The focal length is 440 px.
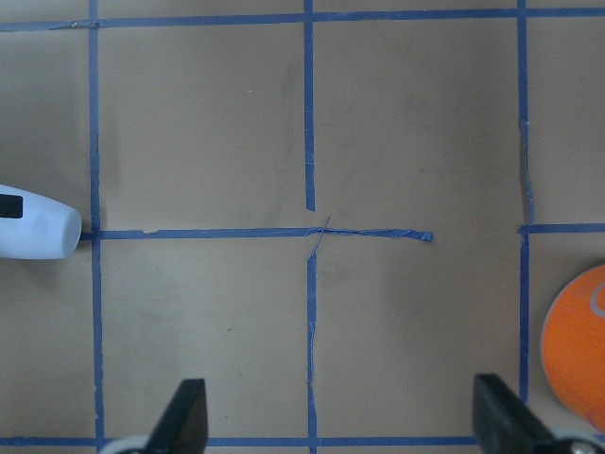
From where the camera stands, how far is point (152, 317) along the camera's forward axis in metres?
0.499

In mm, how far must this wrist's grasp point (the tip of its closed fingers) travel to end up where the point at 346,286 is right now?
335

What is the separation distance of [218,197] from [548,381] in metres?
0.415

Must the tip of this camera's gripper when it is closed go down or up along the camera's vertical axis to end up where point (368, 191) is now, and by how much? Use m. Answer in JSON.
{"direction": "up", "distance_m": 0.099}

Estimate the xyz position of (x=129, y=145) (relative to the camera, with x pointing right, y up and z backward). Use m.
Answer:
(-0.197, 0.094, -0.496)

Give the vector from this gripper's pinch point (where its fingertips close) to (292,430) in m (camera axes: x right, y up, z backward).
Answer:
(-0.025, -0.172, -0.338)

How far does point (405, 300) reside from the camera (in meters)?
0.493

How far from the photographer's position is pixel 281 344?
0.497m

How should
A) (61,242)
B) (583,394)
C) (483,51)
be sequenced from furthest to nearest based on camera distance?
(483,51) → (61,242) → (583,394)

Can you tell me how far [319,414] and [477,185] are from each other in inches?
12.33

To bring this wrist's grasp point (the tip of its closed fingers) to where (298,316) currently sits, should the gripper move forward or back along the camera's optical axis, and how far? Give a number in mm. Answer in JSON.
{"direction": "forward", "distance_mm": 335}

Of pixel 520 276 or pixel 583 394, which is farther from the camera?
pixel 520 276

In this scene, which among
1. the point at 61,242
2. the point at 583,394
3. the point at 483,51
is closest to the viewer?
the point at 583,394

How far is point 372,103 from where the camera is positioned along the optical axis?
19.24 inches

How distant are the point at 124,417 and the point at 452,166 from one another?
46.9cm

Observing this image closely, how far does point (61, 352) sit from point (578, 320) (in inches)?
21.74

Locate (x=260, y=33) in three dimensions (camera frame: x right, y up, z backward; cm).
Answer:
(-4.8, 21.7, -48.9)

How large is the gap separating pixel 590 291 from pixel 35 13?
66.7 cm

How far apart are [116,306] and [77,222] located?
4.10 inches

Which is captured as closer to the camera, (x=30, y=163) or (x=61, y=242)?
(x=61, y=242)

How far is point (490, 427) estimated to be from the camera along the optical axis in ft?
0.436

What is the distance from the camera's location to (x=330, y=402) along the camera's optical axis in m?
0.497

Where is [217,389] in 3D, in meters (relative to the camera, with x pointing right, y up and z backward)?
(-0.098, -0.183, -0.499)

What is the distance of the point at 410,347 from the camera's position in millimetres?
494

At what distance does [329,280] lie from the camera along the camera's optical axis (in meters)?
0.494

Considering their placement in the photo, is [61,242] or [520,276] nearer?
[61,242]

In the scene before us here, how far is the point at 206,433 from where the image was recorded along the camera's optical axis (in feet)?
0.480
